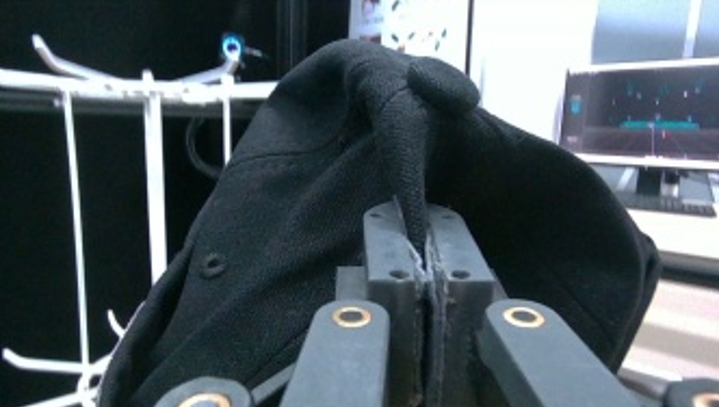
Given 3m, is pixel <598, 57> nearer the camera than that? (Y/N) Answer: Y
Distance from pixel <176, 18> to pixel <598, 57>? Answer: Approx. 1.59m
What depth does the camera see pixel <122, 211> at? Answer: Approx. 1.35m
